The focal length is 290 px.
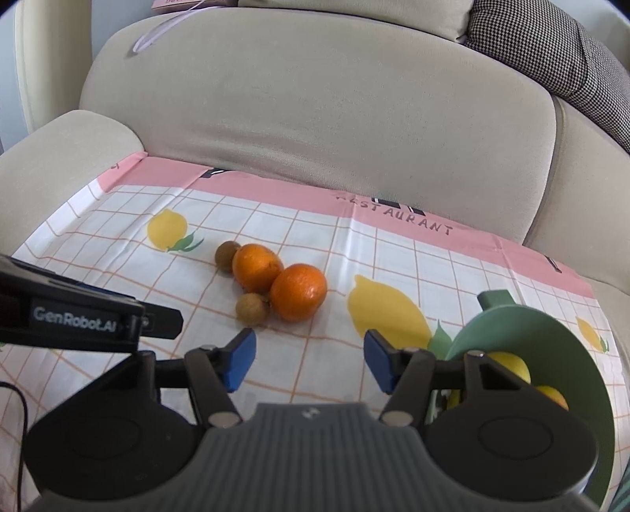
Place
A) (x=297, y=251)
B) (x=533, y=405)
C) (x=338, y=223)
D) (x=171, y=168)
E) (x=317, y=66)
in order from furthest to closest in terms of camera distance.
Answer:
(x=171, y=168) > (x=317, y=66) > (x=338, y=223) > (x=297, y=251) > (x=533, y=405)

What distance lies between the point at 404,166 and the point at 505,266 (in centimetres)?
21.4

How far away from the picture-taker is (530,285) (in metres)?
0.329

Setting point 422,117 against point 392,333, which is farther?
point 422,117

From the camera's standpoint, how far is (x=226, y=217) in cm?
33.5

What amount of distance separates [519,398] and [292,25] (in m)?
0.532

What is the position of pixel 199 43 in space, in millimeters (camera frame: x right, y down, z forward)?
(-198, -392, 385)

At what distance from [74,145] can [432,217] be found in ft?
2.085

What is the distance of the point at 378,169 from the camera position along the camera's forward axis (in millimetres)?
434

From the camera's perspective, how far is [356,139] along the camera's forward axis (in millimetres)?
419

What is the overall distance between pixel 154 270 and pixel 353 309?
0.196 metres

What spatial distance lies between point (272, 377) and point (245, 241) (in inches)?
6.03

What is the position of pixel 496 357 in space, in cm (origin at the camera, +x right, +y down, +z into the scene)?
(13.6, 6.8, 17.7)

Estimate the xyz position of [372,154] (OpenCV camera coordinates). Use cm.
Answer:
(9.5, -16.9, 42.5)

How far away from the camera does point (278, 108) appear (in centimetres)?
41.7

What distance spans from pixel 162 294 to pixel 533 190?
56.4 centimetres

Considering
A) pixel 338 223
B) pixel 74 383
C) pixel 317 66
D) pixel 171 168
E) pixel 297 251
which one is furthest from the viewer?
pixel 171 168

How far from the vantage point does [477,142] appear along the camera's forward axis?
1.262 feet

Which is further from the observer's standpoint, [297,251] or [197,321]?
[297,251]

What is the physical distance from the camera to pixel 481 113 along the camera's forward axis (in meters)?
0.366

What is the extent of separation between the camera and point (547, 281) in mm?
344

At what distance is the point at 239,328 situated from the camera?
235mm

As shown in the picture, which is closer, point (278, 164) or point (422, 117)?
point (422, 117)
